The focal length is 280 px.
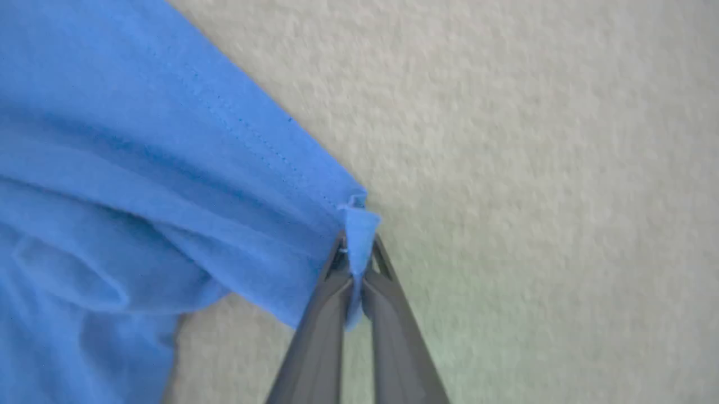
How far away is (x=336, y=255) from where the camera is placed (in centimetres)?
8.6

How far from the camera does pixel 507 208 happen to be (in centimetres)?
12.0

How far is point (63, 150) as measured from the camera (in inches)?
3.33

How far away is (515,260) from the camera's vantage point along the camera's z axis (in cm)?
11.9

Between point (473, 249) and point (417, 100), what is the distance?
0.220ft

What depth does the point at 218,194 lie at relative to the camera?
9.5 centimetres

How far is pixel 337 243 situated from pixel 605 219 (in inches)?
5.18

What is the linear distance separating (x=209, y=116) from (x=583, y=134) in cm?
16.4

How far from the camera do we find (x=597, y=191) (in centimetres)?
12.9

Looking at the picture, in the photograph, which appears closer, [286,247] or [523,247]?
[286,247]

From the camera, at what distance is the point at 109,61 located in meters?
0.092

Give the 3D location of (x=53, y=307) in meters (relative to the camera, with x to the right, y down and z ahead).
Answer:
(-0.096, 0.034, 0.083)

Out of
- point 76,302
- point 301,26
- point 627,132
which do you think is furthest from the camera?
point 627,132

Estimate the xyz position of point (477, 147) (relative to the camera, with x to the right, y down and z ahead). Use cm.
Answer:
(5.2, -2.3, 11.9)

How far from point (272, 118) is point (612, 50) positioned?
0.176 meters

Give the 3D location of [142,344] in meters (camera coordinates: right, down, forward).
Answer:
(-0.069, 0.047, 0.087)

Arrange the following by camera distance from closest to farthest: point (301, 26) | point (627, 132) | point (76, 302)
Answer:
point (76, 302)
point (301, 26)
point (627, 132)

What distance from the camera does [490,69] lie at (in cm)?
12.4

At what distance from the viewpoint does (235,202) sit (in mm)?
95

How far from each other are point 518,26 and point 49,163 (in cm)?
19.2

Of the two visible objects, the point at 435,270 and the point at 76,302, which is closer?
the point at 76,302
